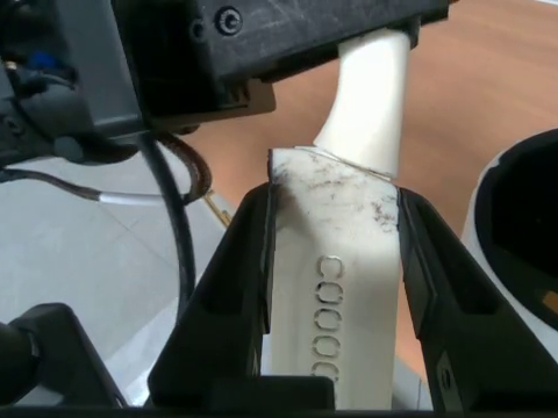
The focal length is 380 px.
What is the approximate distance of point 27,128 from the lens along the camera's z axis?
0.153 meters

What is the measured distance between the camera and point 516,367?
6.6cm

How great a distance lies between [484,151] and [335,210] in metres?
0.452

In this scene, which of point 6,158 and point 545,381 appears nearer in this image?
point 545,381

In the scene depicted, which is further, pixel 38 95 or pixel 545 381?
pixel 38 95

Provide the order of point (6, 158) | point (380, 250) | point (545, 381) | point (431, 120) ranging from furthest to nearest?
1. point (431, 120)
2. point (6, 158)
3. point (380, 250)
4. point (545, 381)

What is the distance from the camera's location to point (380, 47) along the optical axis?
0.389 feet

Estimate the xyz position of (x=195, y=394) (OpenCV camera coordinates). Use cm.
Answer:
(-1.4, 3.1, 6.6)

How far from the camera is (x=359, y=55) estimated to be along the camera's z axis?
120 millimetres

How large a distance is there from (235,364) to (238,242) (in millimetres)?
38

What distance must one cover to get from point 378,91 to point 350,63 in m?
0.013

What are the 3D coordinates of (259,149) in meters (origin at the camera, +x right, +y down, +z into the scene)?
(-0.029, -0.095, 0.606)

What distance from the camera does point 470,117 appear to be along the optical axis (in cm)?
52.7

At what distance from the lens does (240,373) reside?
0.069 m

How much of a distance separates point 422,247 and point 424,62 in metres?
0.622

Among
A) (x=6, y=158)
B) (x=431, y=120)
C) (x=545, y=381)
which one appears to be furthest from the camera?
(x=431, y=120)

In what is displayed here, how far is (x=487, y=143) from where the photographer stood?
0.493 m

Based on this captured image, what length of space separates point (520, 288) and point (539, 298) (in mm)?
10

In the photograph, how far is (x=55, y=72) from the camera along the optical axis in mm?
140

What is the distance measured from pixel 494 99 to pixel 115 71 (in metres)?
0.572

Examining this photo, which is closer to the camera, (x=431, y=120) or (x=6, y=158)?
(x=6, y=158)

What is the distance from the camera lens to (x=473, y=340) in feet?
0.235

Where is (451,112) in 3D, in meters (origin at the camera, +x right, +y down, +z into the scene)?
(0.254, -0.143, 0.543)
